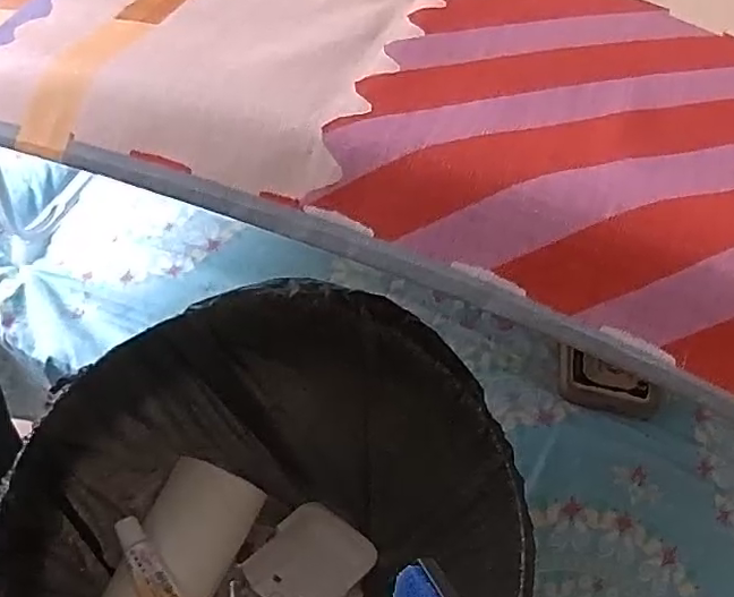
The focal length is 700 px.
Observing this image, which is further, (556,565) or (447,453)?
(556,565)

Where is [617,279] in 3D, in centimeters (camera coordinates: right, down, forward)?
(7.8, -0.8, 20.5)

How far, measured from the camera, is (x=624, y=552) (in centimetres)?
40.2

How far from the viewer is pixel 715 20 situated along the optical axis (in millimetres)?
286

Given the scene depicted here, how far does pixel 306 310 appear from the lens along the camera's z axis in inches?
12.34

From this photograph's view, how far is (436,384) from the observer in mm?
295

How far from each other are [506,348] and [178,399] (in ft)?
0.801

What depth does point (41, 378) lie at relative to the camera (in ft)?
1.649

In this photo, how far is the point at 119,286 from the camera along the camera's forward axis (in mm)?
515

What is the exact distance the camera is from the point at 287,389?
33.2cm

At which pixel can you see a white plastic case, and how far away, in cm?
(308,563), 35.7 cm

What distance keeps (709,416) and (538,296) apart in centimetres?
33.0

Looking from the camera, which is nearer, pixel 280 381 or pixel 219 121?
pixel 219 121

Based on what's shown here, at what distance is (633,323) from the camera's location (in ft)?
0.676

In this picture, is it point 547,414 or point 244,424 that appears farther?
point 547,414

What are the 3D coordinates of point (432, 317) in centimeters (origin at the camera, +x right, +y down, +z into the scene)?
(4.6, 1.3, 48.8)

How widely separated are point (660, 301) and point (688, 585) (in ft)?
0.932

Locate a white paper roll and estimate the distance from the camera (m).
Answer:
(201, 506), 0.349 m

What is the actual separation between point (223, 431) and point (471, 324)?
210 mm
